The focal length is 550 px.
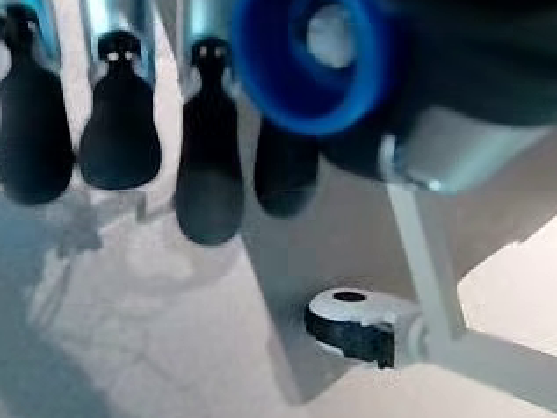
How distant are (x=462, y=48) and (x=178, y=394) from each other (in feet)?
2.191

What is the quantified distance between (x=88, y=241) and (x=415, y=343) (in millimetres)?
399

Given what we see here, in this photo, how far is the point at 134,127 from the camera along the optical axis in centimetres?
11.6

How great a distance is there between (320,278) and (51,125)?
0.715 metres

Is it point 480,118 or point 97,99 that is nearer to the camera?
point 480,118

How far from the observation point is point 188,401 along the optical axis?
0.680 metres

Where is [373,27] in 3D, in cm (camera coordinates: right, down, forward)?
(1.1, -2.2, 7.2)

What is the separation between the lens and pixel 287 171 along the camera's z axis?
11.7 cm

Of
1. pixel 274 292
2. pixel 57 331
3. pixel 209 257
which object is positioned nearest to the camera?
pixel 57 331

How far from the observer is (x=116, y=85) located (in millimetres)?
118

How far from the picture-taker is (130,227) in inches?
24.48

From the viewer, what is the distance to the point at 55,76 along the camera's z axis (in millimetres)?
111

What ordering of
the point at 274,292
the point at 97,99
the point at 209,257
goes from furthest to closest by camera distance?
the point at 274,292 → the point at 209,257 → the point at 97,99

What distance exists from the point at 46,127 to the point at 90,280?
0.524 meters

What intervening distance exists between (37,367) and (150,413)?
0.159m

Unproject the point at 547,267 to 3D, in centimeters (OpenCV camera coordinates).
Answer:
(51.7, 11.8, 117.9)

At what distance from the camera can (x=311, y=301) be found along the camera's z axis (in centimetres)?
79.1

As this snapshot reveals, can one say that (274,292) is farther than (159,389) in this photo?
Yes

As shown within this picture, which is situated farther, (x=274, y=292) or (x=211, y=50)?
(x=274, y=292)

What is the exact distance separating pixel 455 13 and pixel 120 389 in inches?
25.10

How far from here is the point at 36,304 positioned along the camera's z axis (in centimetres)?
55.6

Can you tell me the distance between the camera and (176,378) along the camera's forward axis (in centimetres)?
66.8

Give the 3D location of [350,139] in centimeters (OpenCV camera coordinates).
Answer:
(1.1, -1.1, 9.1)
